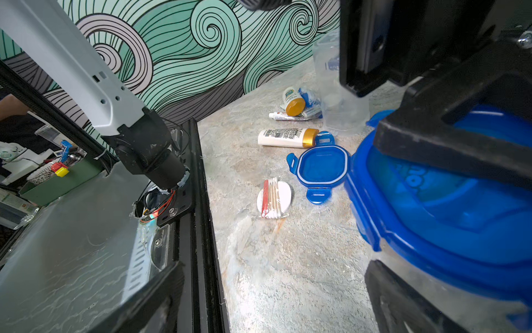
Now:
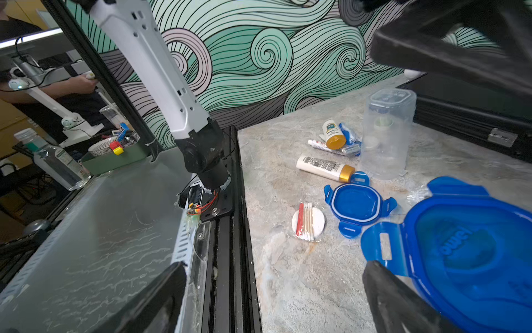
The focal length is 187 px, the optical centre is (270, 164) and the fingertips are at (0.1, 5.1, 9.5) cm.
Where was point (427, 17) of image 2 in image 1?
out of view
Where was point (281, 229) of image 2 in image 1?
[246, 213]
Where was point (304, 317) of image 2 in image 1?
[276, 305]
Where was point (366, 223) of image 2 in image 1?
[335, 183]
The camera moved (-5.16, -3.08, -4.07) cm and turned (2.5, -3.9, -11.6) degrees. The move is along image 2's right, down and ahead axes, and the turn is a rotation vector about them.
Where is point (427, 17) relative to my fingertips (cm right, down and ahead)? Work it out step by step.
In image 1: out of view, so can't triangulate
Estimated depth ≈ 10.1 cm
Right of the camera ≈ 8.5 cm
Down from the camera ≈ -7.4 cm
Offset = (right, down, depth) − fingertips = (8.5, -7.4, 10.1) − (0.1, 5.1, 9.5) = (8.4, -12.5, 0.6) cm
Between the fingers? no
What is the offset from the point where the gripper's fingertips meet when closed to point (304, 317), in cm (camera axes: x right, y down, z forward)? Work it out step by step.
In image 1: (276, 305)
Lens distortion: small
With the camera's turn undone = (276, 305) rotated by (-2.5, 3.9, 11.6) degrees = (259, 318)
Disparity in x = 259 − 304 = -45 px
Pixels from centre = 259 − 270 = -11 px
Depth = (focal length × move right − pixels from centre × move ahead) ÷ disparity = (187 × (-5.16) − (-11) × (-4.07)) ÷ (-45) = (-964.92 − 44.77) ÷ (-45) = -1009.69 ÷ (-45) = 22.4 cm
Right of the camera ≈ 4.0 cm
Down from the camera ≈ 17.1 cm
Offset = (right, down, depth) − fingertips = (4.0, 17.1, 22.4) − (0.1, 5.1, 9.5) = (3.9, 12.0, 12.9) cm
Between the fingers? no
